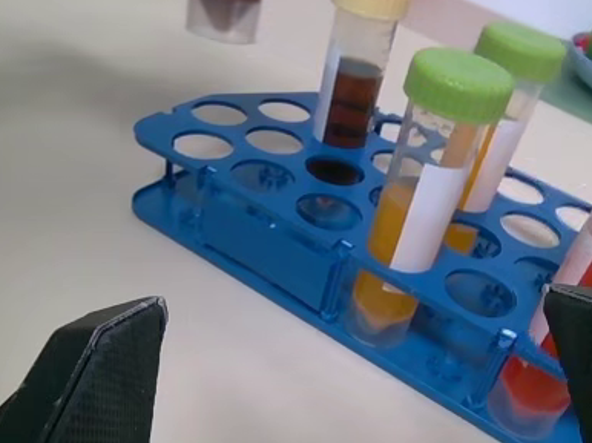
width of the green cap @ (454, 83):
1.3 inches
